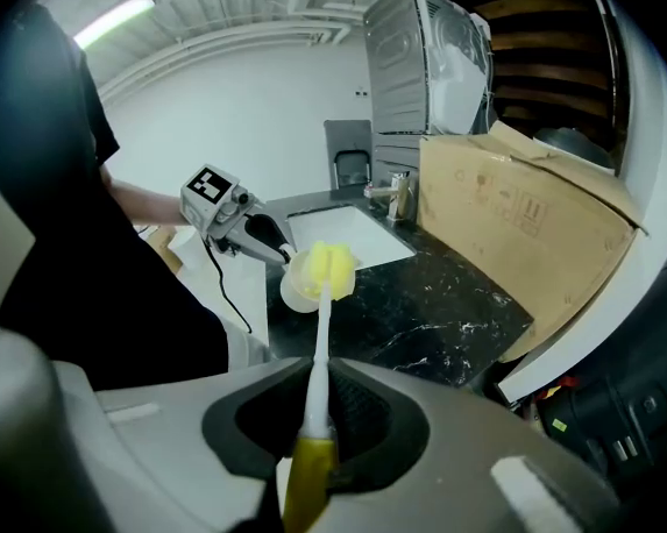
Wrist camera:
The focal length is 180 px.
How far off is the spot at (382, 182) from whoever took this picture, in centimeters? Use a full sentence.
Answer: The image puts the spot at (382, 182) at a depth of 109.2 cm.
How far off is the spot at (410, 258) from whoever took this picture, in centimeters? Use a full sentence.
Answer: The image puts the spot at (410, 258) at a depth of 41.8 cm.
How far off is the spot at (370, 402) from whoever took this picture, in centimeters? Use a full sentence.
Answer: The image puts the spot at (370, 402) at a depth of 6.3 cm.
